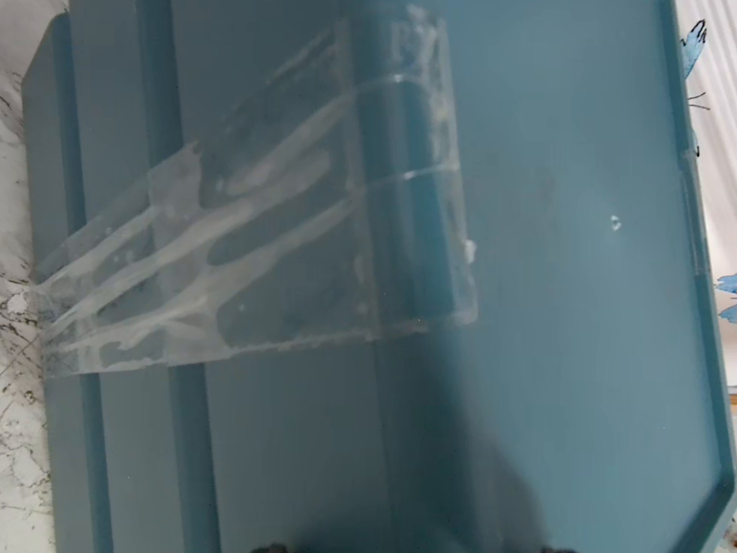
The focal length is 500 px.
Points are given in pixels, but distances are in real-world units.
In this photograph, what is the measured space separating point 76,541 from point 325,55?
0.200 meters

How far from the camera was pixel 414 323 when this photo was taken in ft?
0.235

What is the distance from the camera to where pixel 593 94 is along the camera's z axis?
13.7cm

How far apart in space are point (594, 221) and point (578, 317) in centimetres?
2.8

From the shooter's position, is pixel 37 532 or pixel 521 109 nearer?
pixel 521 109

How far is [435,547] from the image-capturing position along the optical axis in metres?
0.069

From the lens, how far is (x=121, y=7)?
0.143 m

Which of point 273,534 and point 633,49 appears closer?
point 273,534

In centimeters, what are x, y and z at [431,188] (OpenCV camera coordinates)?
(1.0, -1.2, 7.5)

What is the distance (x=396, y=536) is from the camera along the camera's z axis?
0.233 feet

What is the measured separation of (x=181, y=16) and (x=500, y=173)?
8.2 cm

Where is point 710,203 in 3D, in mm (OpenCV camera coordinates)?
(391, -77, 545)

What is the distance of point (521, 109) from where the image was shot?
0.108 metres

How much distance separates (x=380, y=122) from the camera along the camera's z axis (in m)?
0.075

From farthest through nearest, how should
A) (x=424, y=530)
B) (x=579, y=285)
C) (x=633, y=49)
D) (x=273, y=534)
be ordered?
(x=633, y=49) > (x=579, y=285) > (x=273, y=534) > (x=424, y=530)

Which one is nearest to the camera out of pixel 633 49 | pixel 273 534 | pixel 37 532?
pixel 273 534

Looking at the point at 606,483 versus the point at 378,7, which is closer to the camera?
the point at 378,7

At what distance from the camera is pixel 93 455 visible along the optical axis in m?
0.180

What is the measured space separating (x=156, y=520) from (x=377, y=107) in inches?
4.73

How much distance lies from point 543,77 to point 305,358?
0.083m

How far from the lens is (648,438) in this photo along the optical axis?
0.433 feet

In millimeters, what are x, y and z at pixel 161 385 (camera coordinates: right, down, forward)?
(-52, 26, 133)
